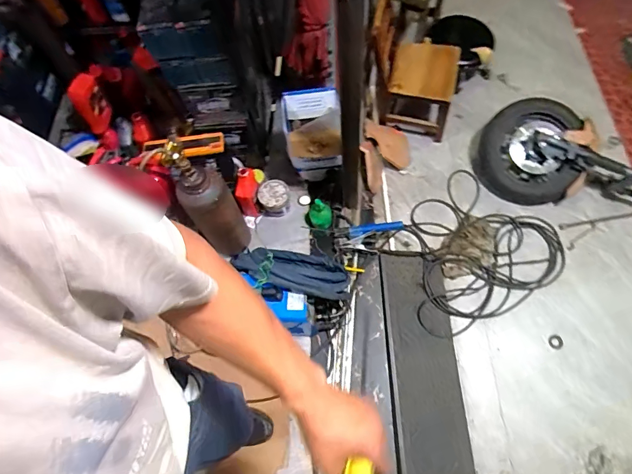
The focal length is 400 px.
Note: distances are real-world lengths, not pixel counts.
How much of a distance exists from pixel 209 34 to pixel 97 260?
41.79 inches

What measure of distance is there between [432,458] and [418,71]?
142.5 centimetres

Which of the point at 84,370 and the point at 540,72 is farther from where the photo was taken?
the point at 540,72

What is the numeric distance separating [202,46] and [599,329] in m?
1.653

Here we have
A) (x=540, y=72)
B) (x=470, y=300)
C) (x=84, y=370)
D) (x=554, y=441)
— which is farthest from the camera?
(x=540, y=72)

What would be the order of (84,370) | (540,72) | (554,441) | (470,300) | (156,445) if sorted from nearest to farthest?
1. (84,370)
2. (156,445)
3. (554,441)
4. (470,300)
5. (540,72)

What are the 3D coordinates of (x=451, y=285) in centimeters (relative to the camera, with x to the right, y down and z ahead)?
(53.1, 18.6, 149.2)

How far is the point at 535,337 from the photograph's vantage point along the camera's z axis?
1.402 meters

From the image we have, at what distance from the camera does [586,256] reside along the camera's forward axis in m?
1.512

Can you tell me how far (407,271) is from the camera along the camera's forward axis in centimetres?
150.1

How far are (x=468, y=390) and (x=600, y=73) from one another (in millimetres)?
1814

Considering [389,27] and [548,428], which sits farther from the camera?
[389,27]

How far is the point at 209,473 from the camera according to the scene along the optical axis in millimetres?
1269

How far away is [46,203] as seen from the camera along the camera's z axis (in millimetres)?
202

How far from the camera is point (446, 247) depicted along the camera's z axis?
1.551m

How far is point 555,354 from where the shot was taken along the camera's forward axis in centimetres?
136.6

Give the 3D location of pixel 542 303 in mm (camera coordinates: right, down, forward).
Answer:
(873, 255, 1449)

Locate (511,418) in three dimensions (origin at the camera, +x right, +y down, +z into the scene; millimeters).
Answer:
(660, 607, 1277)

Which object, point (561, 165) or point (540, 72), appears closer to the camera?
point (561, 165)

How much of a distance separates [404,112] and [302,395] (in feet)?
5.012

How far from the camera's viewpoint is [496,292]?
147.7 centimetres

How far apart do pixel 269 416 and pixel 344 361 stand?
11.72 inches

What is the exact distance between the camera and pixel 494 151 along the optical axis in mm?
1688
